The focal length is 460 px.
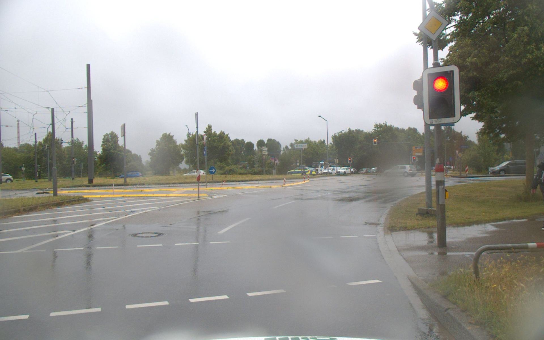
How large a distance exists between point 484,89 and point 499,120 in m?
9.04

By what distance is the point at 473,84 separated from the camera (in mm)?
16401

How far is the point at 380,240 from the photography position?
9580mm

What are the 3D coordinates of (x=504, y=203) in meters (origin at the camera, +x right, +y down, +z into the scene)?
(8.37, 1.25, 16.81)

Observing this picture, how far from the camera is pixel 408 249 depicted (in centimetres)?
849

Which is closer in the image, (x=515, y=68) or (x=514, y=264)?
(x=514, y=264)

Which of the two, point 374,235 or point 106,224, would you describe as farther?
point 106,224

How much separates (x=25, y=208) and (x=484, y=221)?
1341cm

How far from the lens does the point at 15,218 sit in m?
13.2

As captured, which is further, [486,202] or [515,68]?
[486,202]

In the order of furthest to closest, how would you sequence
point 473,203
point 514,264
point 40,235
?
point 473,203
point 40,235
point 514,264

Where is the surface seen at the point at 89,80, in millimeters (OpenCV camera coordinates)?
(-14023, -6171, 34297)

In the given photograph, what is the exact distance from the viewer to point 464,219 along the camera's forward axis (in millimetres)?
11629

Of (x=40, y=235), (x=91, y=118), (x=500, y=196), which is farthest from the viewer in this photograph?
(x=91, y=118)

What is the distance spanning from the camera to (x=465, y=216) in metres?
12.3

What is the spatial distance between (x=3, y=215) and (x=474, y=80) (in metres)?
15.7

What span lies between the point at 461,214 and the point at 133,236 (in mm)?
8739

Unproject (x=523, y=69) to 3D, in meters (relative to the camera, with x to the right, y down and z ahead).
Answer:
(7.83, -2.95, 14.49)

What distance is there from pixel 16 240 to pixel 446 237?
8375 millimetres

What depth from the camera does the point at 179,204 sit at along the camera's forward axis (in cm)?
1748

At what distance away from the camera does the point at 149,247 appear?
8382mm

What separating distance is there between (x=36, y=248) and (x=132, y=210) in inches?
270

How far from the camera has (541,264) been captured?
5477mm
